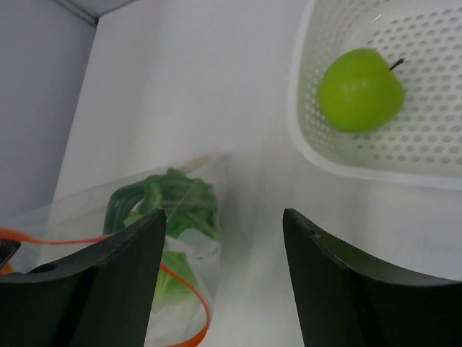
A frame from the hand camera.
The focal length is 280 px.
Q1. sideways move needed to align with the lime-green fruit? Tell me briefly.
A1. Probably 0.123 m right.

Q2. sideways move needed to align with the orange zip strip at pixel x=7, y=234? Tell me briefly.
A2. Probably 0.159 m left.

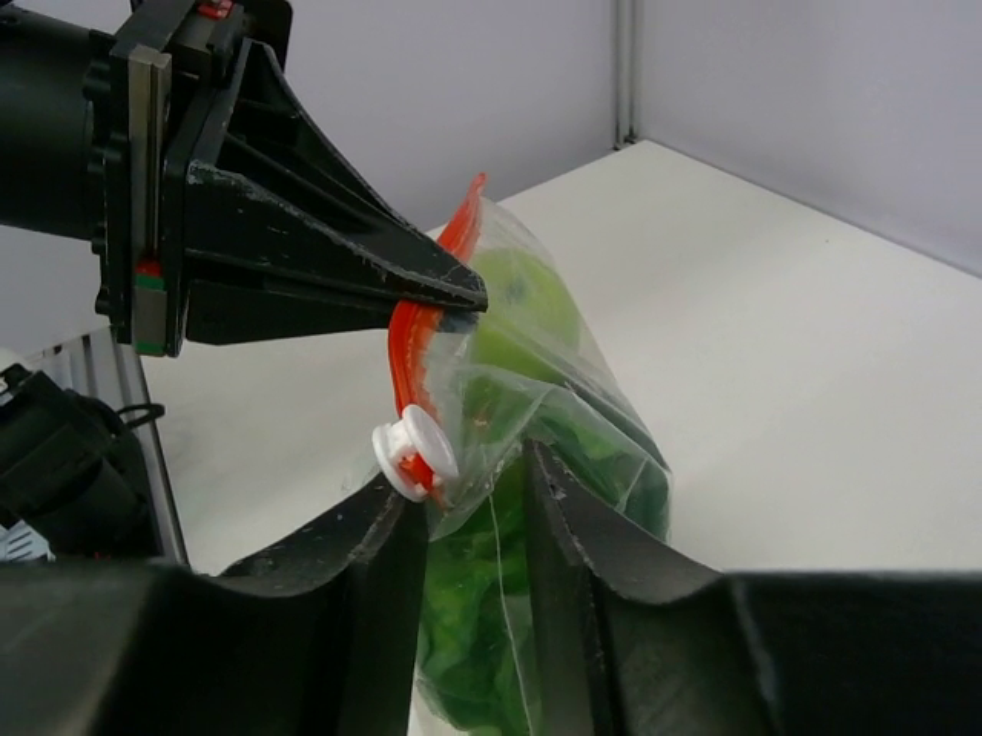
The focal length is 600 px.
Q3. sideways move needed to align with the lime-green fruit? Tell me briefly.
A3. Probably 0.016 m right.

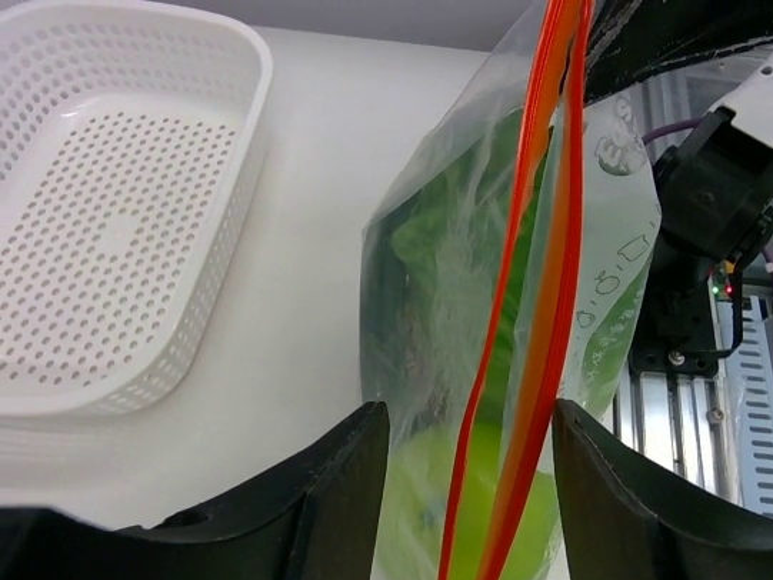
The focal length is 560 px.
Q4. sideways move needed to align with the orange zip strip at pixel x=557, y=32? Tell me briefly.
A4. Probably 0.019 m right.

